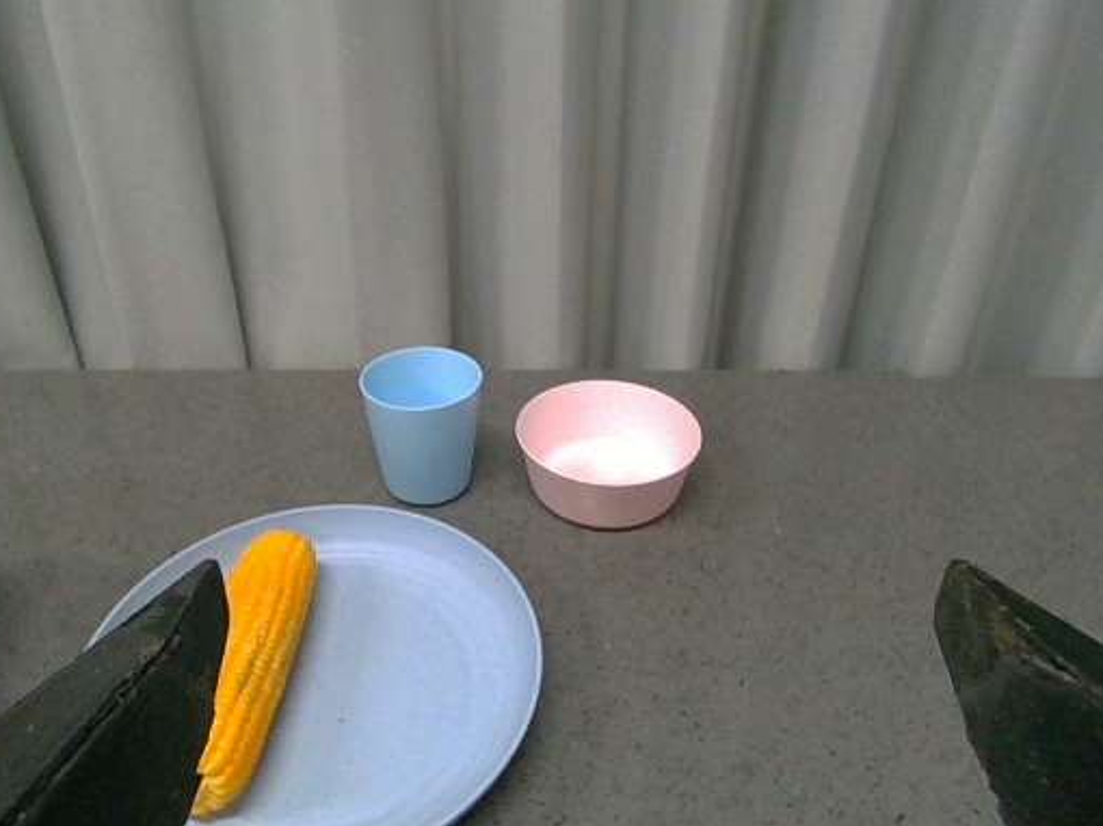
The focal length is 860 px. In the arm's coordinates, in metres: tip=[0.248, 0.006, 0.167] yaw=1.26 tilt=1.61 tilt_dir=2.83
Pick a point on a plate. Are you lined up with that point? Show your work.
Plate: at (414, 686)
Spot straight below the gripper: below the picture
Offset right in the picture ≈ -0.055 m
Offset up in the picture ≈ 0.232 m
Picture right, in the arm's axes = (cos(yaw), sin(yaw)) = (cos(1.26), sin(1.26)) = (0.306, 0.952)
Picture up, in the arm's axes = (-sin(yaw), cos(yaw)) = (-0.952, 0.306)
Move = offset right · picture right + offset up · picture up = -0.055 · (0.306, 0.952) + 0.232 · (-0.952, 0.306) = (-0.238, 0.019) m
Goal = tip + move = (0.248, 0.006) + (-0.238, 0.019) = (0.010, 0.025) m
Distance to move = √((-0.238)² + 0.019²) = 0.239 m
Lined up (within 0.02 m)? 0.239 ≥ 0.02, so no
